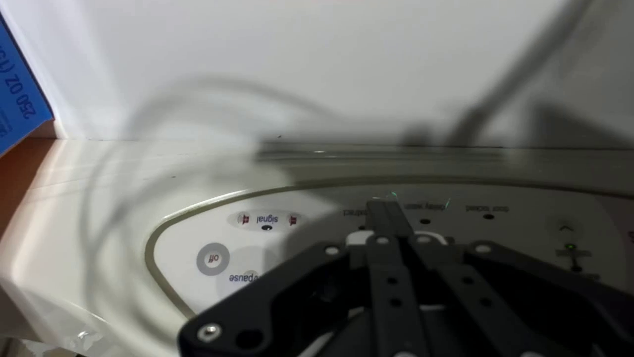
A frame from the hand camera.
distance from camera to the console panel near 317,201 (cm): 21.8
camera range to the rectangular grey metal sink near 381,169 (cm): Not visible.
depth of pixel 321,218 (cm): 21.2
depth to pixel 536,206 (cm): 21.4
